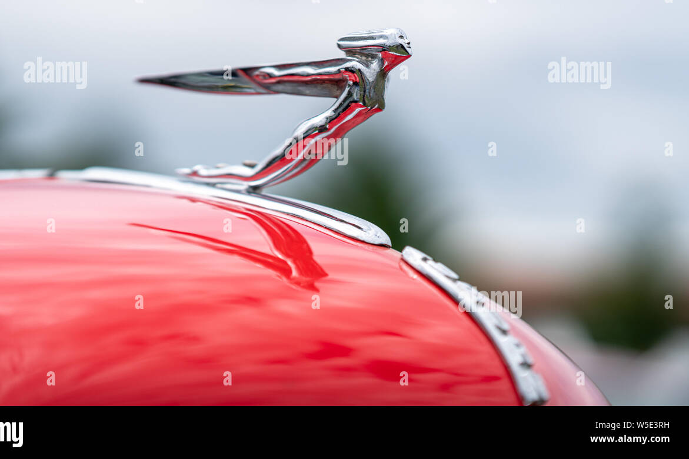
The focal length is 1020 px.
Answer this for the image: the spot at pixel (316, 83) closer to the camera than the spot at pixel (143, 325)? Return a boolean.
false
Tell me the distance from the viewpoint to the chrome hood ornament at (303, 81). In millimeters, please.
658 millimetres.
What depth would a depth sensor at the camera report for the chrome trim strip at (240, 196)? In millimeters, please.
I'd estimate 682 millimetres.
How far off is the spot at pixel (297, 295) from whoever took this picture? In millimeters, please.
Close to 544 millimetres.
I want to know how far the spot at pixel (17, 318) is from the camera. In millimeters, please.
It's 511 millimetres away.
